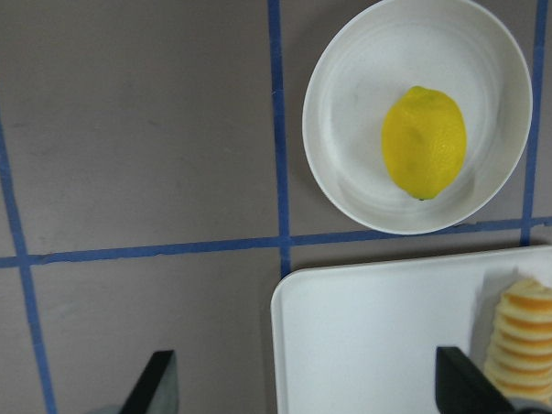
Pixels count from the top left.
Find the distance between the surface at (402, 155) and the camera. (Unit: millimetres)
The camera is 333 millimetres from the surface at (402, 155).

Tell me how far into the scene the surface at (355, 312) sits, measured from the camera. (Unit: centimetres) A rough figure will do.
Somewhere near 42 centimetres.

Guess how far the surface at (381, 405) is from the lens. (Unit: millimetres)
Close to 451 millimetres.

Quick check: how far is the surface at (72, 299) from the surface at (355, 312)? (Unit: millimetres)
The distance is about 270 millimetres.

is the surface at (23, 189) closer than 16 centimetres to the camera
No.

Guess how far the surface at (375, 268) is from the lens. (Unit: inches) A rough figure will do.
The camera is 16 inches from the surface at (375, 268).

